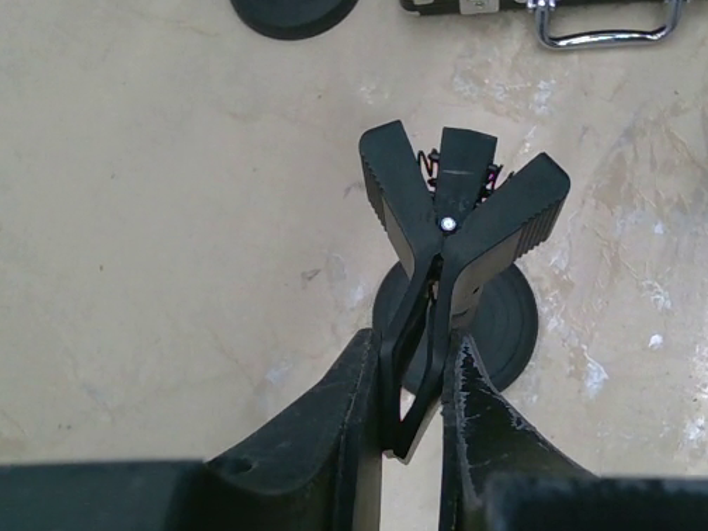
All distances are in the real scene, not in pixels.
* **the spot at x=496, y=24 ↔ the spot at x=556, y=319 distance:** 227 mm.
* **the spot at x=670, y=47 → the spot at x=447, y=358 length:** 399 mm.
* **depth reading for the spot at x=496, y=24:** 442 mm.
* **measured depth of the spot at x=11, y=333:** 475 mm.
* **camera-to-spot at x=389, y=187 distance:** 146 mm.
